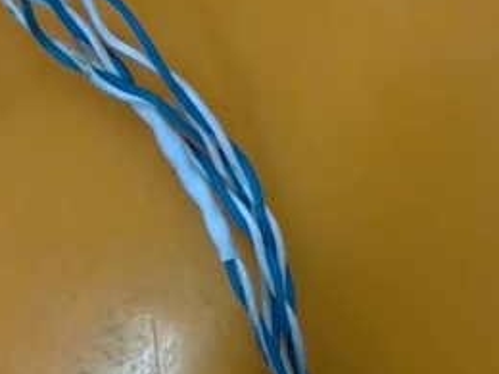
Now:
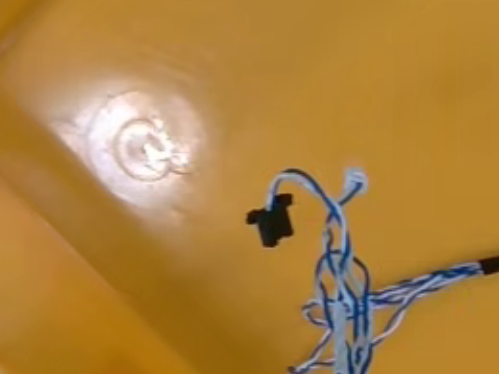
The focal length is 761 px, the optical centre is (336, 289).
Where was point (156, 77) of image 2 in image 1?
out of view
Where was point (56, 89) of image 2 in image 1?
out of view
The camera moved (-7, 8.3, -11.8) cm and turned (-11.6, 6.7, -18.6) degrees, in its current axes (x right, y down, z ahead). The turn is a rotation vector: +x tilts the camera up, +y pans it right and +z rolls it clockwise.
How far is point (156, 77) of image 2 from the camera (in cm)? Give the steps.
Match in image 1: out of view, so can't triangulate
Depth by eye ≈ 24.7 cm
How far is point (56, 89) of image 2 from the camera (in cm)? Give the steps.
Match in image 1: out of view, so can't triangulate
Depth by eye ≈ 25.2 cm
